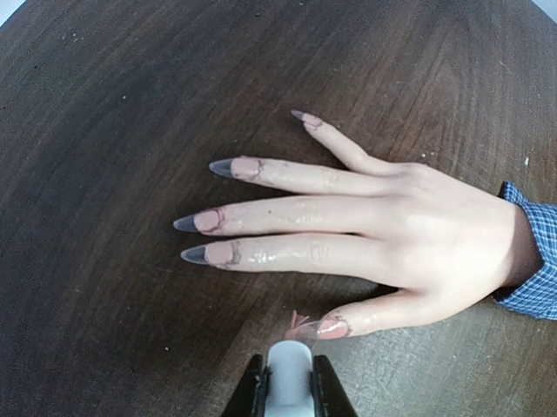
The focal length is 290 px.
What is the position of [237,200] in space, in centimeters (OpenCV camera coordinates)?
(-2.6, -0.9, 15.3)

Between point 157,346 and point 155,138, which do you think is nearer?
point 157,346

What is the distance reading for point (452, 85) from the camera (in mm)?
189

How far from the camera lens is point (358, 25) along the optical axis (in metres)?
0.19

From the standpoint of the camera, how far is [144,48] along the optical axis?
0.17 m

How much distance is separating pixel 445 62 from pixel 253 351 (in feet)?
0.82

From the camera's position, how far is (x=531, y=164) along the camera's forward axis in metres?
0.18

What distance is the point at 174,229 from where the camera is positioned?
14.7 cm

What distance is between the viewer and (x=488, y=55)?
206 mm

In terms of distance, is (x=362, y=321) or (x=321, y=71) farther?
(x=321, y=71)

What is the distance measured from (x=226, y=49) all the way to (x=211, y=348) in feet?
0.60

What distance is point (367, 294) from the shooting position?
0.496 feet

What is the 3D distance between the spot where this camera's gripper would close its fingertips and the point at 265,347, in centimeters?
5.1

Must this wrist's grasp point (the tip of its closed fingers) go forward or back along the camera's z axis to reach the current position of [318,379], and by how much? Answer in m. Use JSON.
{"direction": "back", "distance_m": 0.020}

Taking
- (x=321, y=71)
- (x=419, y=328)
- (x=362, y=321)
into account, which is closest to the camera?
(x=362, y=321)

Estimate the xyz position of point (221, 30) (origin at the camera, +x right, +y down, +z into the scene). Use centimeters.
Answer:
(-4.6, -13.2, 17.5)

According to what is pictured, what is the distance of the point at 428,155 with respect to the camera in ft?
0.56

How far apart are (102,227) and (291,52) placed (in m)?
0.16

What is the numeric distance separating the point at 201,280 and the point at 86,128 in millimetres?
123

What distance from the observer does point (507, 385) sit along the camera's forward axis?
14.7 centimetres

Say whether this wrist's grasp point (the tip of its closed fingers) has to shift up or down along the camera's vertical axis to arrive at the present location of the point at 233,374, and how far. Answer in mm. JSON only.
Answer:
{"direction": "down", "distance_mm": 29}

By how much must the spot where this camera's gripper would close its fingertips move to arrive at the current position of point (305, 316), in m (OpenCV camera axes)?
(0.009, -0.001, 0.052)

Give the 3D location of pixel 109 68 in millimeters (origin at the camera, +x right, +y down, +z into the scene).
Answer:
(-124, -104, 162)

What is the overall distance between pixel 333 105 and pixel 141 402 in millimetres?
209

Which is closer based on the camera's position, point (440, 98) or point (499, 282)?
point (499, 282)

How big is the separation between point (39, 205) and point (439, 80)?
0.29 m

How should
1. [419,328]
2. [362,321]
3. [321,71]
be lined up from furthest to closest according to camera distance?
[321,71] → [419,328] → [362,321]
